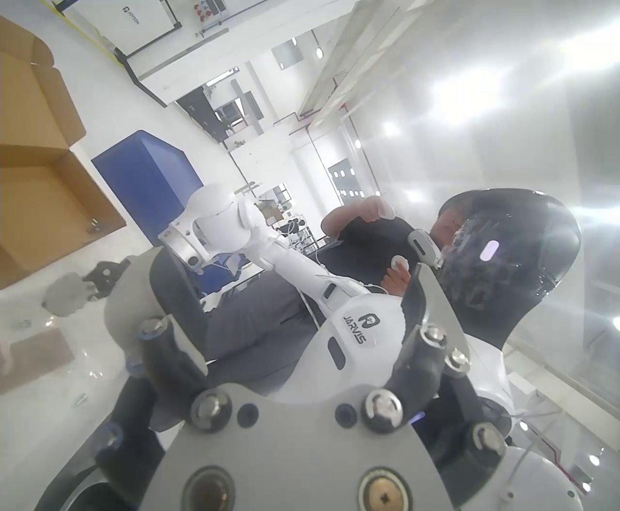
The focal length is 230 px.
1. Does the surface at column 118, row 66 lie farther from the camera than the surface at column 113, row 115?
yes
